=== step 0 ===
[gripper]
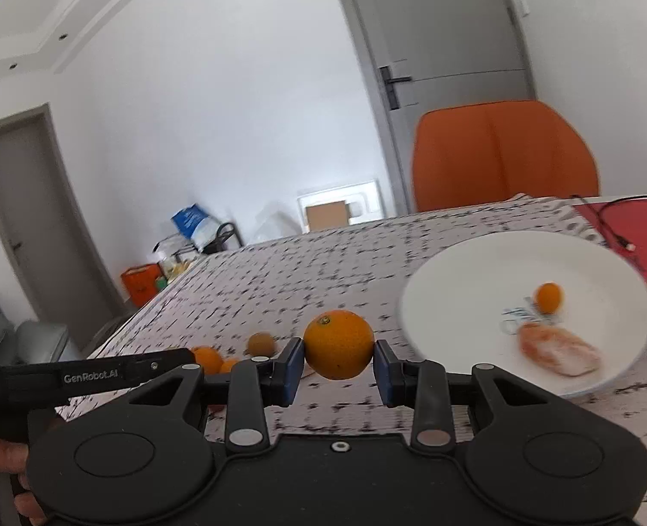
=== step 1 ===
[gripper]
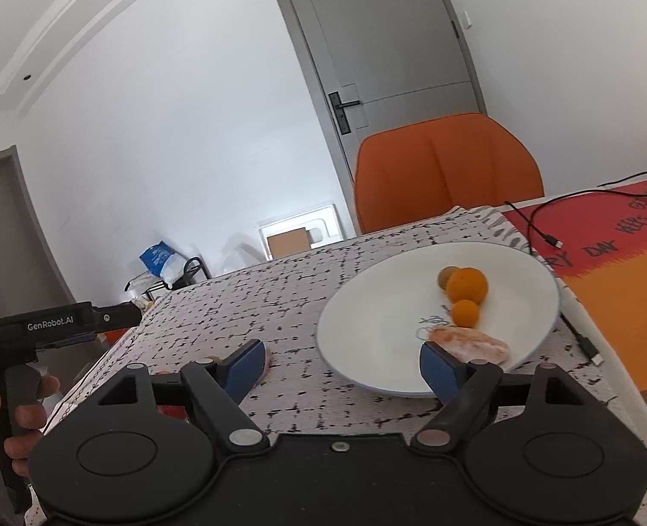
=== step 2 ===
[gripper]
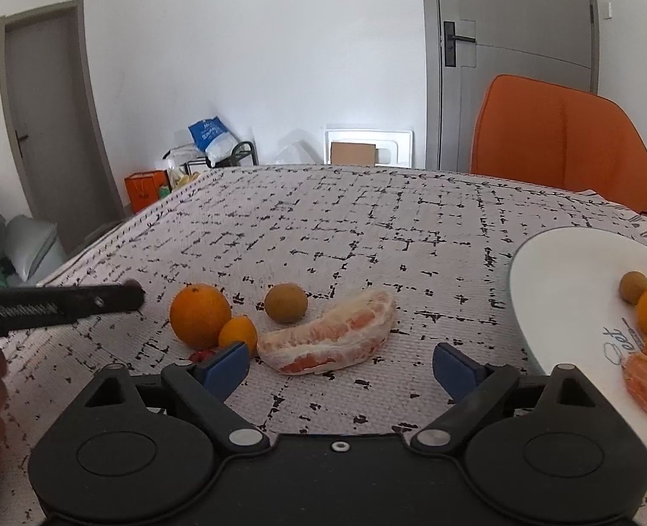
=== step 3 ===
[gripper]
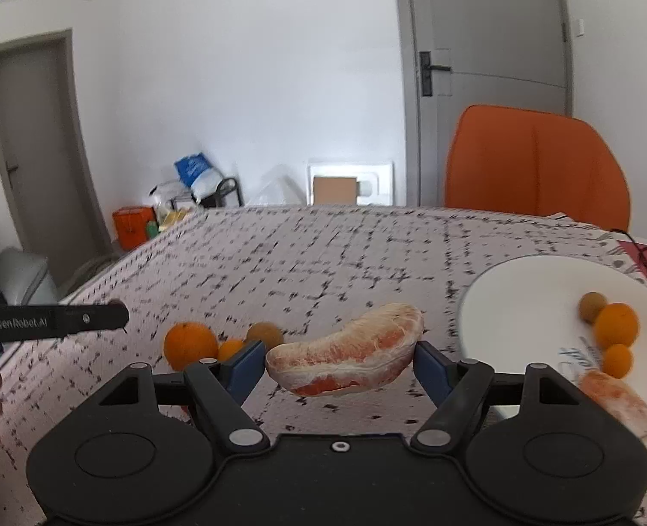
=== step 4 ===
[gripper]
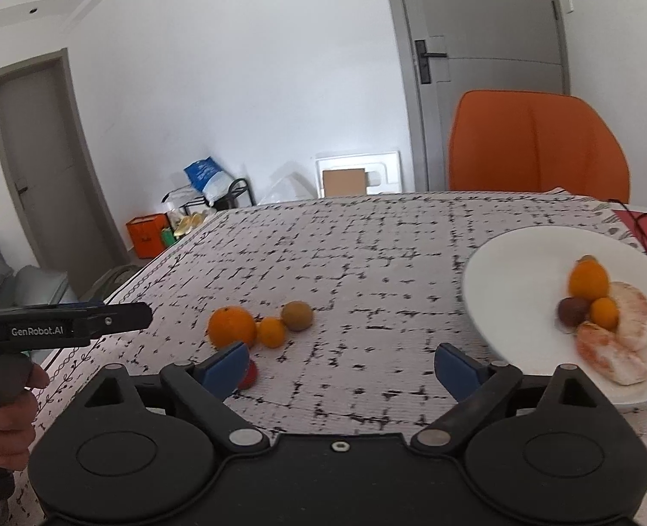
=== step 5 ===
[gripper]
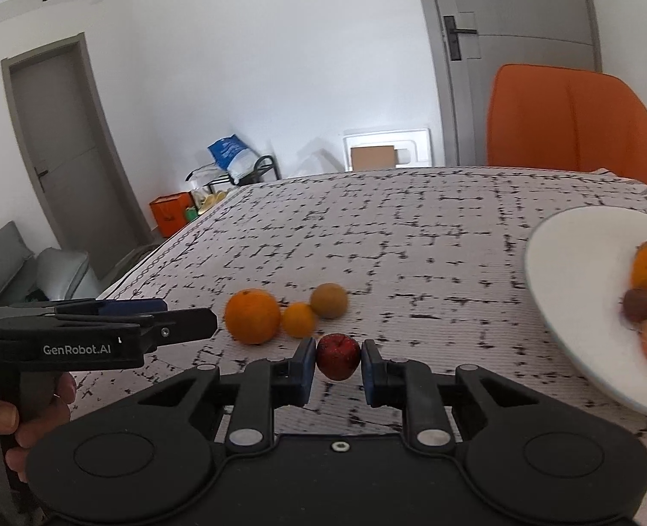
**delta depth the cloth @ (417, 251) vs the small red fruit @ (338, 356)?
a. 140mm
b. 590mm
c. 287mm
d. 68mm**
a

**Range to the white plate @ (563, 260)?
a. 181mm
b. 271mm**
a

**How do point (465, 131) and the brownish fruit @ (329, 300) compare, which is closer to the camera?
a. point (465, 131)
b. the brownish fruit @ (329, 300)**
b

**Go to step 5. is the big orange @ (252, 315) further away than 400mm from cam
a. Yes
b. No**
b

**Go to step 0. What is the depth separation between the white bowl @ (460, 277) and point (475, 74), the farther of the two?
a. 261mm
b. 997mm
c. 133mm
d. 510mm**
b

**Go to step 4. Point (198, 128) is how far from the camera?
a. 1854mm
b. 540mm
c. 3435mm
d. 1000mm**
a

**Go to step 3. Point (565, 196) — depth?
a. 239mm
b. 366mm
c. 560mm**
c

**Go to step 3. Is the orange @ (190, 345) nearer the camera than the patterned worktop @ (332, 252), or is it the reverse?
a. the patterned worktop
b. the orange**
b

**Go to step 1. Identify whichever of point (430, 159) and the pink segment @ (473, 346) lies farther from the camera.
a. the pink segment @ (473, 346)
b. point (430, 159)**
b

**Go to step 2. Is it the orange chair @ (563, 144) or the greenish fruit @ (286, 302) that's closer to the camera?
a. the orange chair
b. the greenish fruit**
b

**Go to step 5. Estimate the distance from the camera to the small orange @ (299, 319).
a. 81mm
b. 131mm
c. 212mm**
c

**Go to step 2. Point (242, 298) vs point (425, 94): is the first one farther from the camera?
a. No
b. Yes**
a

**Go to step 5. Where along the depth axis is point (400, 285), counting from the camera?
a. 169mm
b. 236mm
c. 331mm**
b

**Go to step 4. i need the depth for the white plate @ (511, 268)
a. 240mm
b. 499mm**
a

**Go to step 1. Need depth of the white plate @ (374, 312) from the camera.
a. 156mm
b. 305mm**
b

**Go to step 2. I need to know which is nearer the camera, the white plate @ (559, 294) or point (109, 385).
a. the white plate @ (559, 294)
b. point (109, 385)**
b

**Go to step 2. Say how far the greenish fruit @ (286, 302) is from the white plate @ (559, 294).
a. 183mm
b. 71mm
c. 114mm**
a

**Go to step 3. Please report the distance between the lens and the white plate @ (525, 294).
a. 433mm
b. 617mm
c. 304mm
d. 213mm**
d

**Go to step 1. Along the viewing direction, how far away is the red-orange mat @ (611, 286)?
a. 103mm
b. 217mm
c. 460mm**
b

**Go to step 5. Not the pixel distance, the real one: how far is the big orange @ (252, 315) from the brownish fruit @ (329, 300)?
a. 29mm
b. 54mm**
b

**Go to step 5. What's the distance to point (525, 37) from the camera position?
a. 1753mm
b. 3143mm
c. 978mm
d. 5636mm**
c

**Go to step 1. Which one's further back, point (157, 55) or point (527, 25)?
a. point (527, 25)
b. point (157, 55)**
b

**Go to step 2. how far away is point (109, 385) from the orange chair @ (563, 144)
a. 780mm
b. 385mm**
a

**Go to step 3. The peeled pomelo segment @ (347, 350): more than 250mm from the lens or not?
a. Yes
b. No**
b

